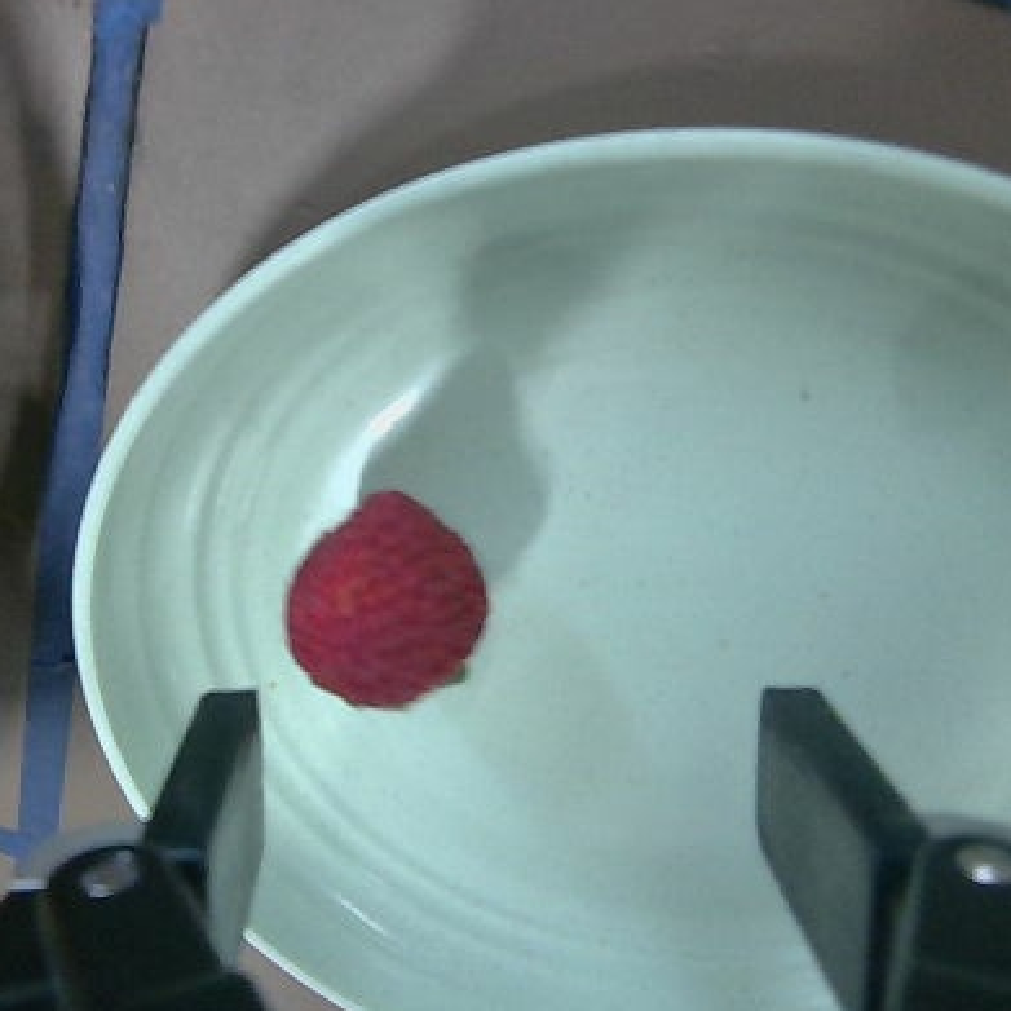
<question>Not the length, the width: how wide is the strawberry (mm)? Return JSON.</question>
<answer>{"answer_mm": 31}</answer>
